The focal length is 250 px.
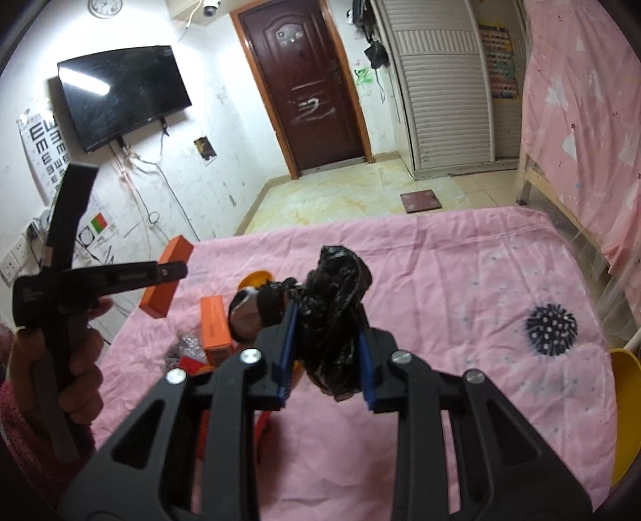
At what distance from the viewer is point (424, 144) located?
1683 mm

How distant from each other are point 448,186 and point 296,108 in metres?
1.630

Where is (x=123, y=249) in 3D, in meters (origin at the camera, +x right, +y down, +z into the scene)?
(-0.933, -0.016, 0.867)

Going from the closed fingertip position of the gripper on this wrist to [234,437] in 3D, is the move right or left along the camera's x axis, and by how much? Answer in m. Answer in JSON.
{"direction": "left", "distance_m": 0.023}

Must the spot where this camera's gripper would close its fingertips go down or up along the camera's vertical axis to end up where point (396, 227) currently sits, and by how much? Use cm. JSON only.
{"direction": "up", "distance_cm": 6.4}

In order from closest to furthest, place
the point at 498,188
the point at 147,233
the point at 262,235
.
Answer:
the point at 262,235 → the point at 147,233 → the point at 498,188

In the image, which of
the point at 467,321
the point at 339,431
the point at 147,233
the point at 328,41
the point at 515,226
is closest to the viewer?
the point at 339,431

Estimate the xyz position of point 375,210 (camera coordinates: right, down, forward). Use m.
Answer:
(0.361, -0.304, 1.718)

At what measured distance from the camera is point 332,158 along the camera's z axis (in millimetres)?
2502

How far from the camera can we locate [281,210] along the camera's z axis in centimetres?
212.9

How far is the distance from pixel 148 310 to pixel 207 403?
17.2 centimetres

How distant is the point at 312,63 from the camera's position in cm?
188.5

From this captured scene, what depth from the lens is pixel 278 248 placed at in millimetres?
307

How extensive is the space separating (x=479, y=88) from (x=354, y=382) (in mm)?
2128

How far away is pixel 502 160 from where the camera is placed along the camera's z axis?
163.3 centimetres

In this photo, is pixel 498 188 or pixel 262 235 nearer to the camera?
pixel 262 235

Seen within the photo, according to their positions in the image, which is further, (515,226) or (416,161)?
(416,161)

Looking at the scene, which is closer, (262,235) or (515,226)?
(515,226)

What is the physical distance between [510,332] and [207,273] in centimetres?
35.3

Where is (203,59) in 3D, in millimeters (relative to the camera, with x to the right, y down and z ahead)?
(-1081, -1733, 1491)

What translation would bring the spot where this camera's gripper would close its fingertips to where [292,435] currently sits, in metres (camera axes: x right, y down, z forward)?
(-0.023, 0.090, 0.007)

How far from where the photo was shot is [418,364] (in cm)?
7.3

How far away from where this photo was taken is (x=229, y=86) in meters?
1.932

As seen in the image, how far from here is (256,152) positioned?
2.421 metres

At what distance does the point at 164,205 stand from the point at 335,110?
184.4 centimetres

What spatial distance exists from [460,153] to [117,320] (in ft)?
8.147

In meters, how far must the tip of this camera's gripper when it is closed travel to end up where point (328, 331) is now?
0.034
